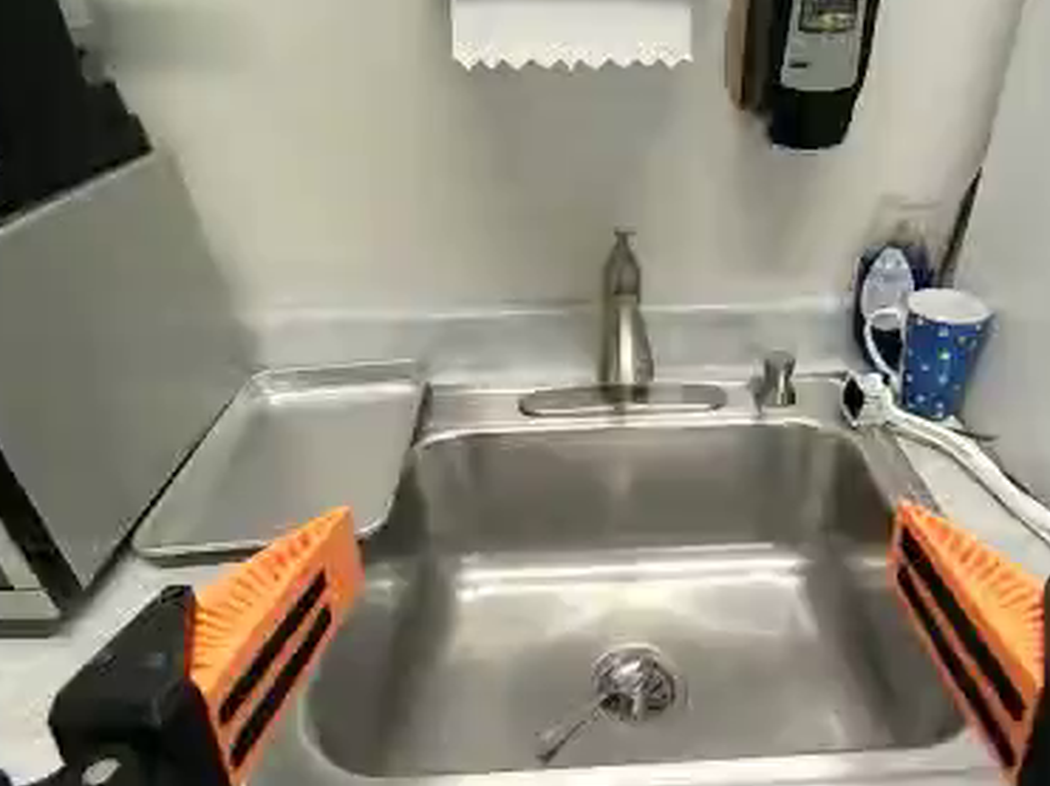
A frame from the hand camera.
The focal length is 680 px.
**What width must the gripper clear to close on the blue patterned mug at [946, 320]? [centimeters] Tell me briefly.**
The span of the blue patterned mug at [946, 320] from edge to edge is 7.7 centimetres.

**What distance separates the metal tray at [312, 442] from the camera? [centimeters] Tell me briefly.**
In this image, the depth of the metal tray at [312, 442] is roughly 80.6 centimetres.

